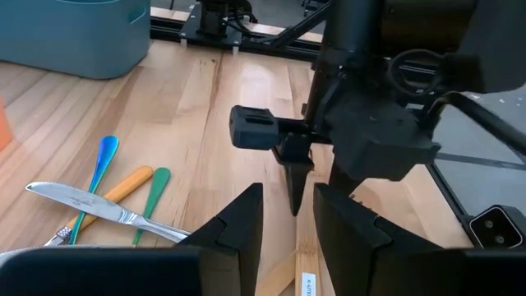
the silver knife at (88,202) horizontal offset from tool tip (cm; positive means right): -17.9
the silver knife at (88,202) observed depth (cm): 25.2
